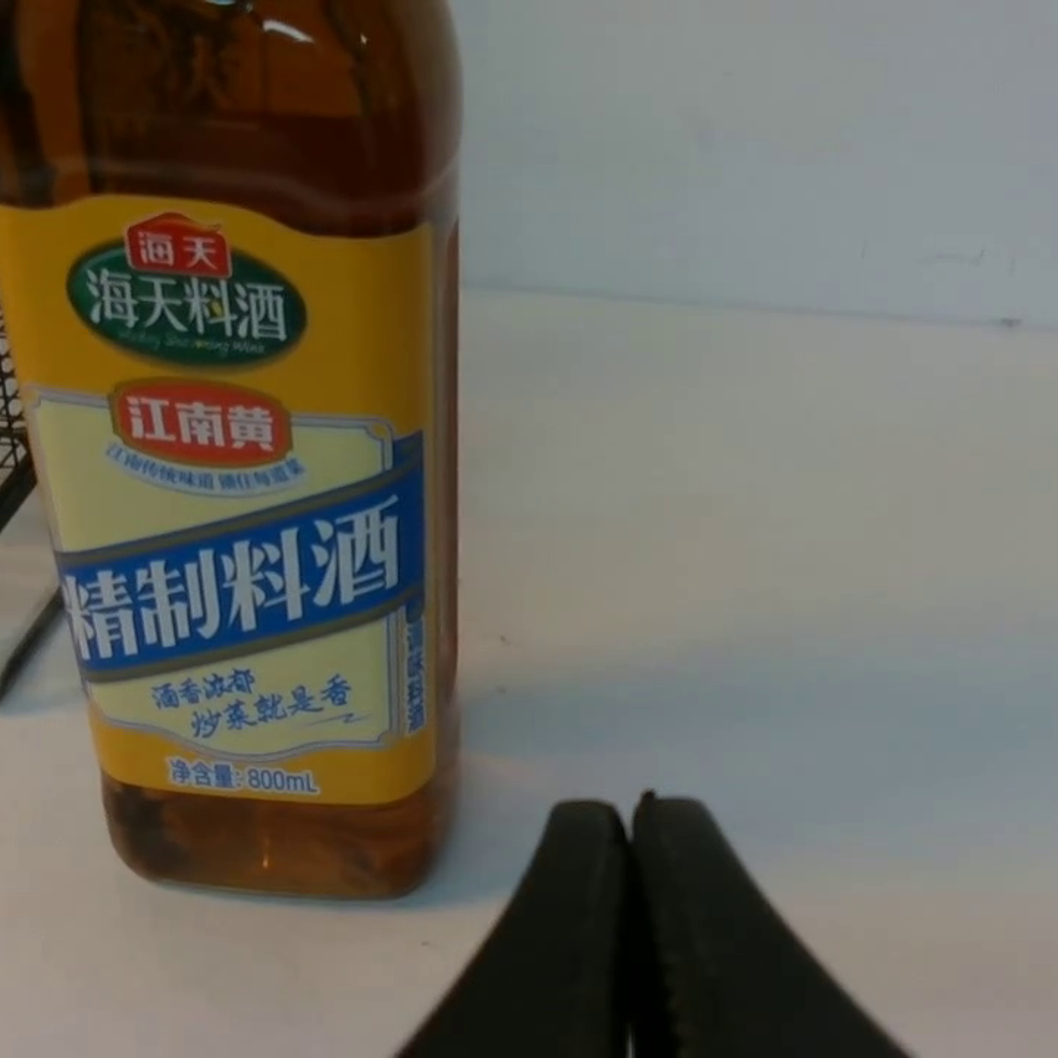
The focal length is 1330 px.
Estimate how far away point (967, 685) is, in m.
0.39
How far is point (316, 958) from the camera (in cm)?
29.7
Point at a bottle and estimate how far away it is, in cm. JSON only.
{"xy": [215, 141], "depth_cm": 19.7}
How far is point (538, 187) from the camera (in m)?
0.56
